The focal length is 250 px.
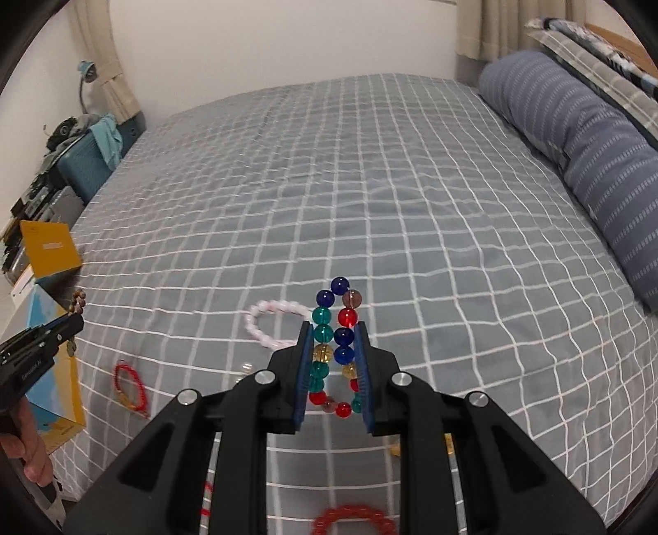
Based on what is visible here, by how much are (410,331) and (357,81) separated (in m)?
0.89

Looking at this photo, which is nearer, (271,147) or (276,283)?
(276,283)

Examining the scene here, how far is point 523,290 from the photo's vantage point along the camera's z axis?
253 millimetres

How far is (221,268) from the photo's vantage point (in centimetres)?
32.5

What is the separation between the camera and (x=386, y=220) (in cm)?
36.0

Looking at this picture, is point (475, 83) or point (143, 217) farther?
point (475, 83)

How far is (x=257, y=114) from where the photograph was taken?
0.70 metres

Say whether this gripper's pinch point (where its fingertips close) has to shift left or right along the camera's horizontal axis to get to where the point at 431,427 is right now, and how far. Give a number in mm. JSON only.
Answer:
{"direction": "right", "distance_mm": 23}

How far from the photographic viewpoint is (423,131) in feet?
1.81

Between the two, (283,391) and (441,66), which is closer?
(283,391)

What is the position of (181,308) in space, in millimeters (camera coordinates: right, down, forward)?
(-205, 53, 285)

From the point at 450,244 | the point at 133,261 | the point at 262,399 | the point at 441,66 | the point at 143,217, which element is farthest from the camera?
the point at 441,66

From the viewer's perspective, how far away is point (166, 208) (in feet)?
1.51

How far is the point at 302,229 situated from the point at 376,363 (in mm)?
299

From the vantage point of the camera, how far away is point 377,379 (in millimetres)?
75

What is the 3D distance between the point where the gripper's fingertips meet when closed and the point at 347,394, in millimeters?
110

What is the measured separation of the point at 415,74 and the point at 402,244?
2.939 feet

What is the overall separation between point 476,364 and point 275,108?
870mm

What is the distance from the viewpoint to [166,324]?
0.885 feet

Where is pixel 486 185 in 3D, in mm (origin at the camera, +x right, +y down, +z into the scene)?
(282, -157, 402)

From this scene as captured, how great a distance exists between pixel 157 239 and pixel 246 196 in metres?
0.20

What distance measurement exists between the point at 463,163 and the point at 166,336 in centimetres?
60.0

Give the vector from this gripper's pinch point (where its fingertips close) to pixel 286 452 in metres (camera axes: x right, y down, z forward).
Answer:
(-0.046, 0.126, 0.049)

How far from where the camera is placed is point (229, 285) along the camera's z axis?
11.96 inches

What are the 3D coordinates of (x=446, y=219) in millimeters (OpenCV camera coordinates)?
(163, -72, 350)

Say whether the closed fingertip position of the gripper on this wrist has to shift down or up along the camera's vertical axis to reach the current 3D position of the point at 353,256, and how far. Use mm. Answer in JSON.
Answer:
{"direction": "up", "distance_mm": 51}

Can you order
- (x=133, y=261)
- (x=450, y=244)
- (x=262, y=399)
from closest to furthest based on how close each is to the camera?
(x=262, y=399), (x=450, y=244), (x=133, y=261)
